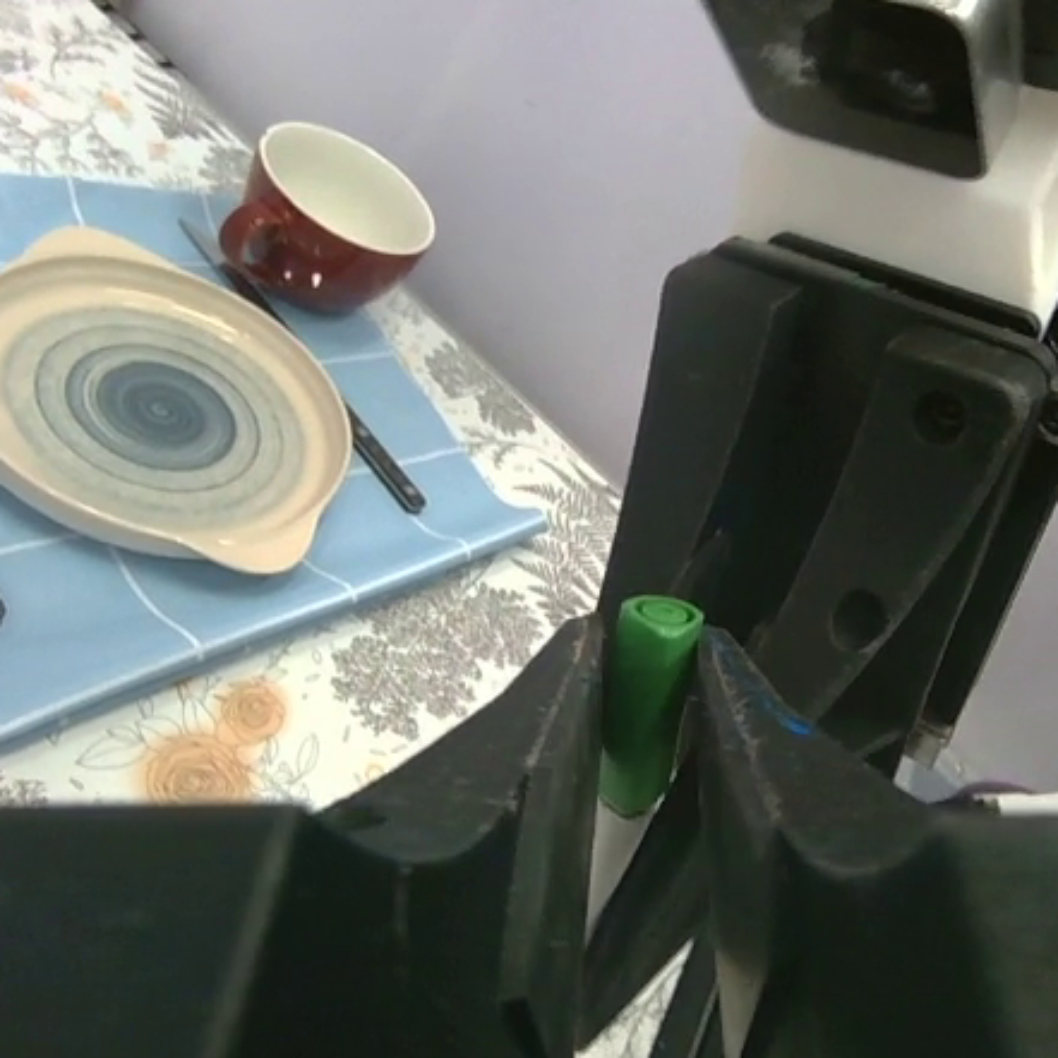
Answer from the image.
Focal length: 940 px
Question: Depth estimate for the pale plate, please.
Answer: 461 millimetres

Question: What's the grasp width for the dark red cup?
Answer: 103 millimetres

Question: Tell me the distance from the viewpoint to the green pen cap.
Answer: 134 millimetres

